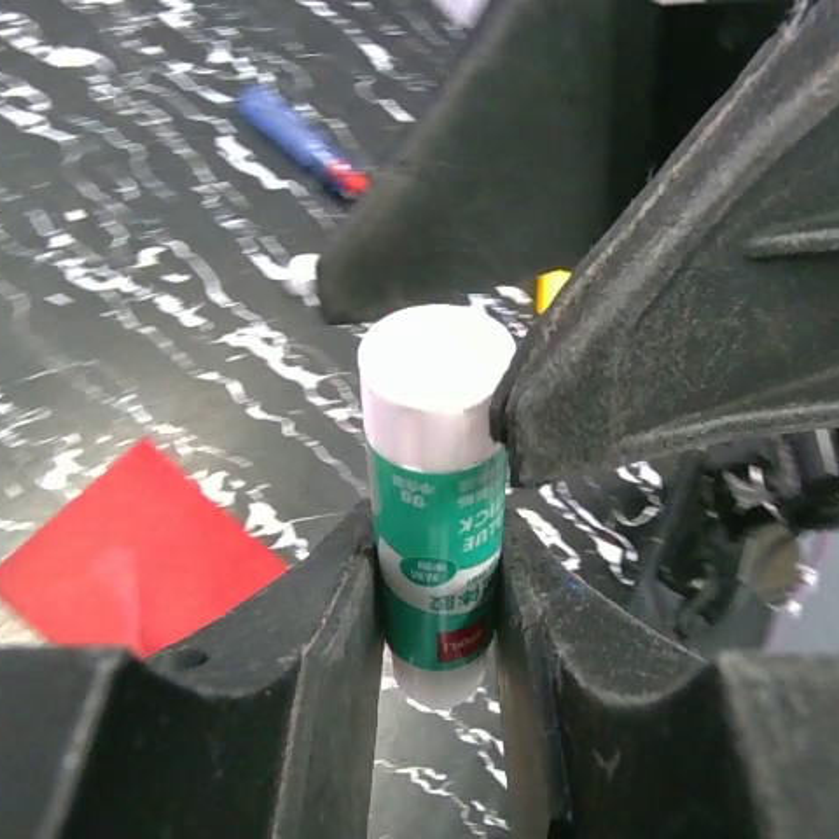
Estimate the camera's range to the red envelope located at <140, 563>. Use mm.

403 millimetres

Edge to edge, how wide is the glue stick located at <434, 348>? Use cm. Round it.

2 centimetres

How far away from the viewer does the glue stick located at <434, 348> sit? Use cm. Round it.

9 centimetres

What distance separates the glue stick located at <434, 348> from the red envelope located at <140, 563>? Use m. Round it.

0.36 metres

